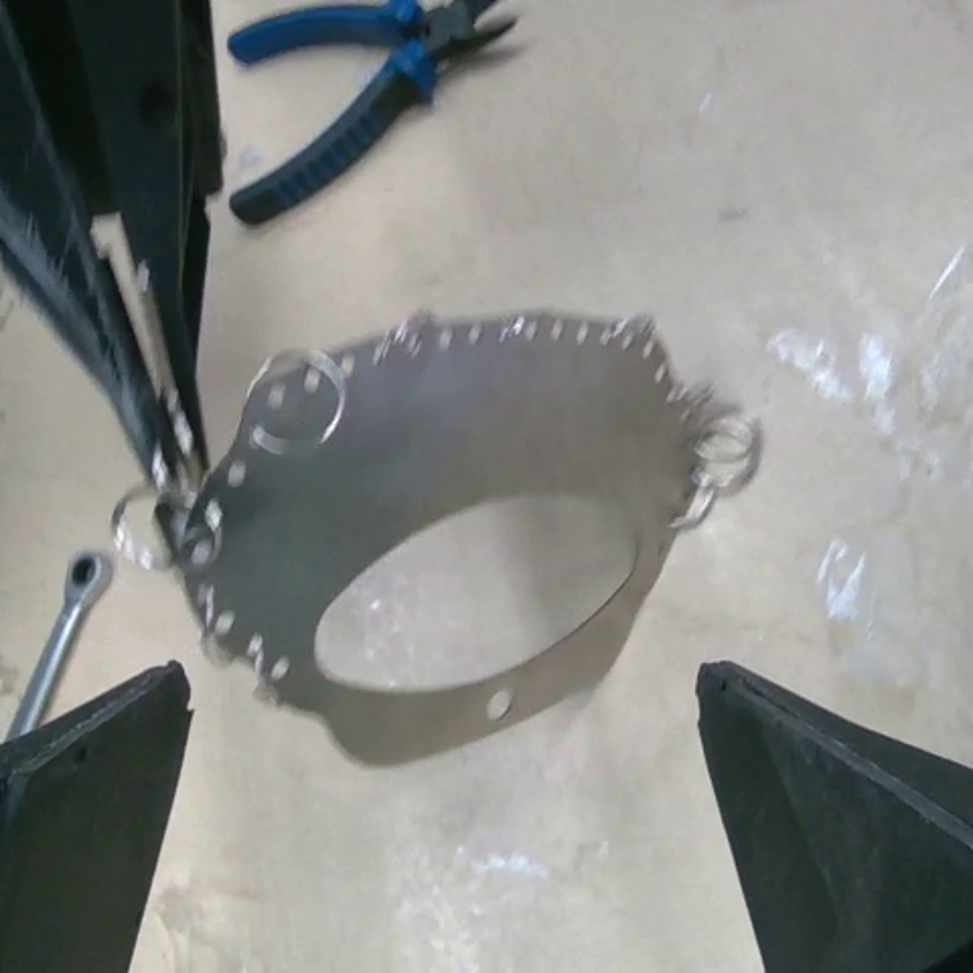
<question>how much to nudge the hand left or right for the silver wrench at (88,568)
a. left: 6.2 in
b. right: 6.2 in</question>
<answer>a.</answer>
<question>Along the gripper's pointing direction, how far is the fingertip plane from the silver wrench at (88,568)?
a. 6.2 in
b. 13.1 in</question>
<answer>a.</answer>
